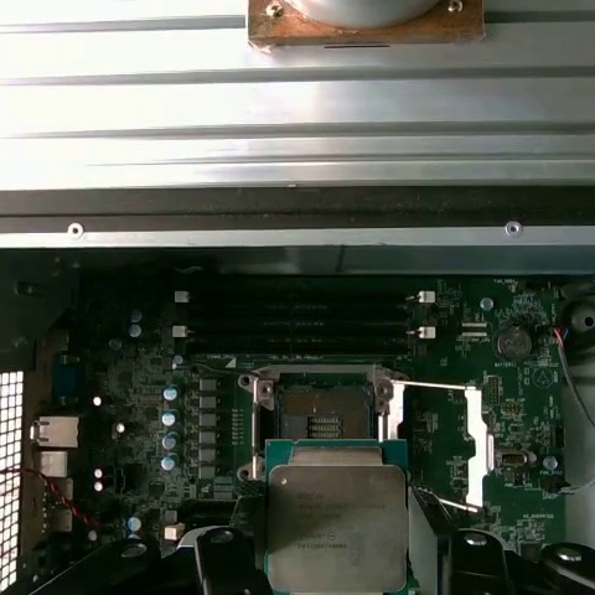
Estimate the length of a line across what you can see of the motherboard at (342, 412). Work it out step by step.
Physical span ~ 30.3 cm
Opposite edges: (54, 407), (560, 417)
Span in the image = sqrt((560 - 54)**2 + (417 - 407)**2) = 506 px
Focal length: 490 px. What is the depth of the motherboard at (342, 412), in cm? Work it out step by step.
Depth = focal length * physical span / span in the image = 490 * 30.3 / 506 = 29.3 cm
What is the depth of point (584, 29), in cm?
32.7
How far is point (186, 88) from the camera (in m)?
0.335
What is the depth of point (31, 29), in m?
0.343
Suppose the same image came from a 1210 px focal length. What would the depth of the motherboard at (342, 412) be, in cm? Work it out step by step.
Depth = focal length * physical span / span in the image = 1210 * 30.3 / 506 = 72.5 cm
